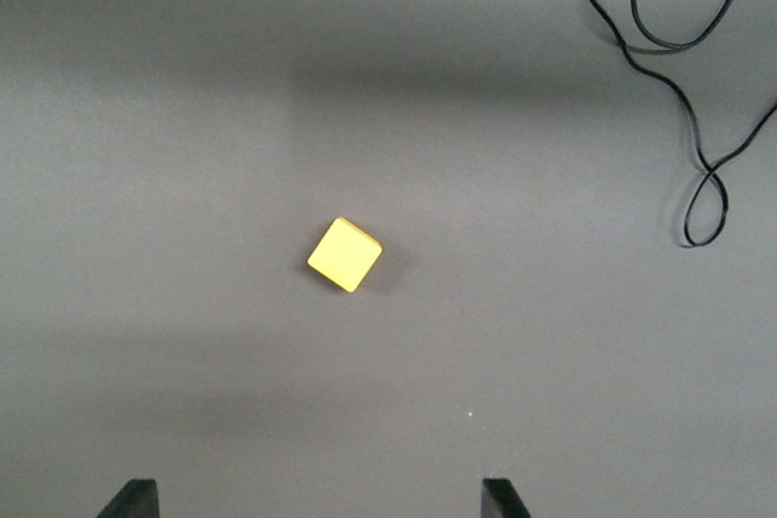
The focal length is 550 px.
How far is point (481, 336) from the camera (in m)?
0.56
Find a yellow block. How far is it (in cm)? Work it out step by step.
Pixel: (346, 252)
Opposite edges: (328, 278), (362, 230)
Size in the image = √((362 − 328)² + (278 − 230)²) = 59 px
Physical size ≈ 5.2 cm
Depth = focal length × physical size ÷ size in the image = 550 × 5.2 ÷ 59 = 48.5 cm
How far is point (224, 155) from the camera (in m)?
0.54
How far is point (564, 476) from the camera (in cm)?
58.5
